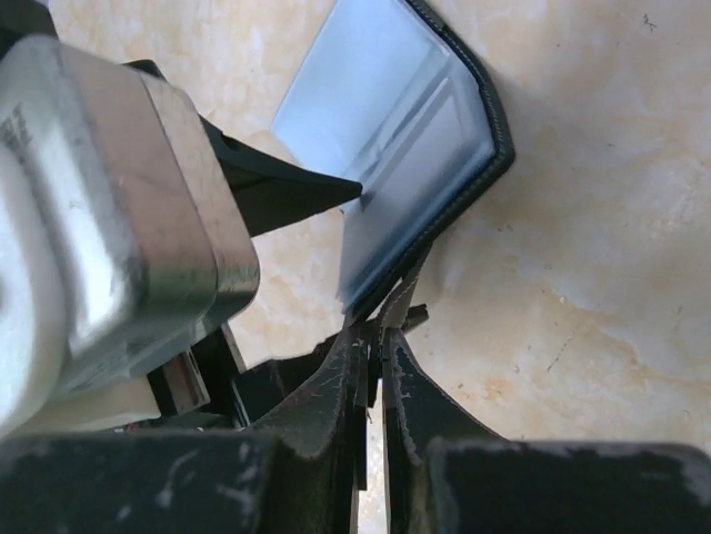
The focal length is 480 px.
Please report the distance between the lens and the spot at [216, 508]. Measure in cm. Leave out the unit. -> 3.1
Need depth of the spot at [691, 422] from the camera. Measure in cm. Leave out the unit. -> 15.9
Could you check which is nearer to the camera, the spot at [664, 307] or the spot at [371, 180]? -> spot at [664, 307]
